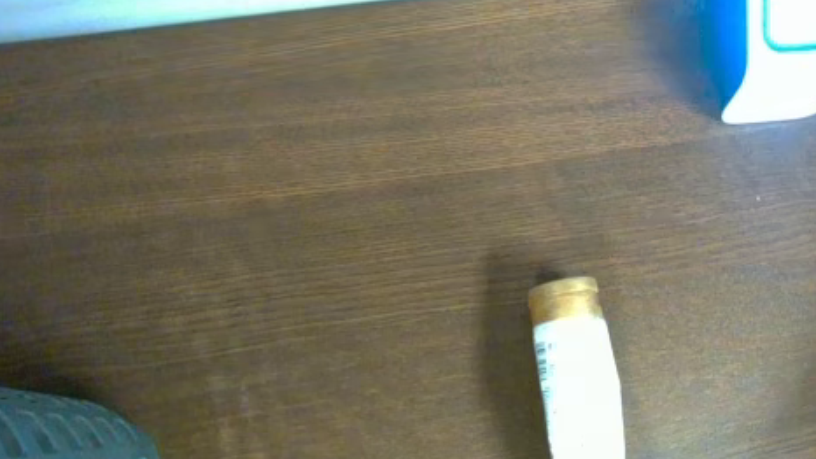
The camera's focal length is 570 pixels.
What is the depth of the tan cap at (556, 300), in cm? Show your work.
True size ≈ 4.6 cm
Opposite edges: (529, 304), (597, 295)
Apparent size = sqrt((597 - 529)^2 + (304 - 295)^2) = 69 px
Depth = focal length * true size / apparent size = 570 * 4.6 / 69 = 38.0 cm
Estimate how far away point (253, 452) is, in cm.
39.1
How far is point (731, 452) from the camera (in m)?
0.415
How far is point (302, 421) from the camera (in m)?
0.397
